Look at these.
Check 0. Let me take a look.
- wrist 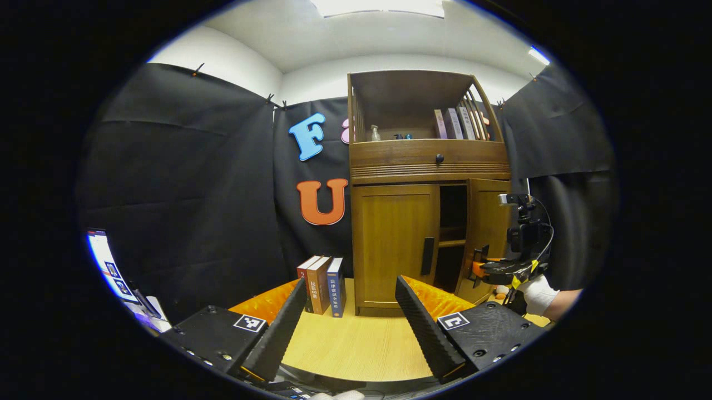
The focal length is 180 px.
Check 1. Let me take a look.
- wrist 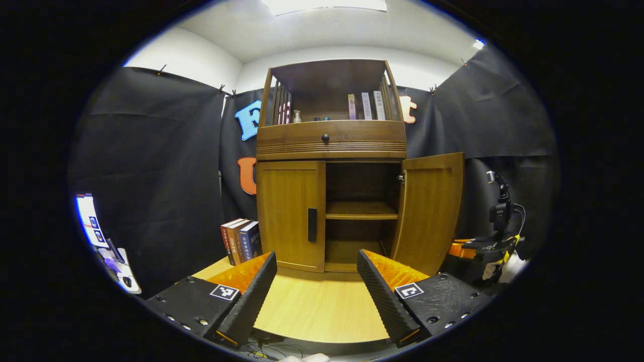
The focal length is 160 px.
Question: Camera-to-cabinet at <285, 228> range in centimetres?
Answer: 56.5 centimeters

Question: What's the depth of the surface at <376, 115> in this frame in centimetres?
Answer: 66.2 centimeters

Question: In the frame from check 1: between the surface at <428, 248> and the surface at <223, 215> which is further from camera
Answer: the surface at <223, 215>

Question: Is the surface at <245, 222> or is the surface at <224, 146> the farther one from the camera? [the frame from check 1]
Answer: the surface at <224, 146>

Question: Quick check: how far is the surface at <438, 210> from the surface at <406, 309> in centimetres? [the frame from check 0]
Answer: 43.2 centimeters

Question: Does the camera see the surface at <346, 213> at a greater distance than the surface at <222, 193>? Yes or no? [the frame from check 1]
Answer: no

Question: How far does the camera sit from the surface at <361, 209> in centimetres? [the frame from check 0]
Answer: 53.1 centimeters

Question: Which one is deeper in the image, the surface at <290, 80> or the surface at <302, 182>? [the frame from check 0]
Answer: the surface at <290, 80>

